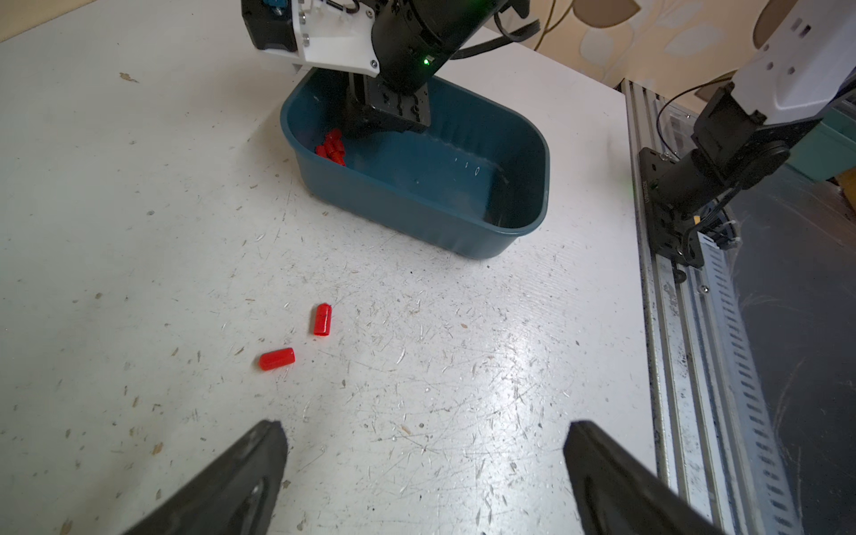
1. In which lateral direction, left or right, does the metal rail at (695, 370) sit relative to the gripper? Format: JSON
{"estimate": "right"}
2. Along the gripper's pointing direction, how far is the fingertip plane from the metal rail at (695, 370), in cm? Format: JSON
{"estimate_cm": 16.6}
